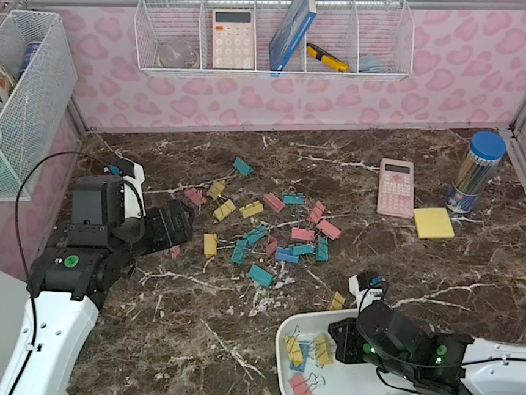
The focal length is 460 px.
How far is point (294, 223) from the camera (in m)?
1.038
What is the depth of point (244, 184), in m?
1.121
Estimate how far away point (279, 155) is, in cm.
117.7
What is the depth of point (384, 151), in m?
1.179
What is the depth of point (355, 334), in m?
0.742
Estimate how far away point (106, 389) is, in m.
0.822
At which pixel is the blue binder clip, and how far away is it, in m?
(304, 348), 0.843 m
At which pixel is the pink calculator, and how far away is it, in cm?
(395, 189), 108.2 cm
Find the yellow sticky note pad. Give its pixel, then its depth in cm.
(431, 224), 103.5 cm
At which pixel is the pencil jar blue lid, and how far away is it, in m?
(486, 150), 0.913 m
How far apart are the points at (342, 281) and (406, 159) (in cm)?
38.4
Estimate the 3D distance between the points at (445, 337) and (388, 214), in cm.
43.3
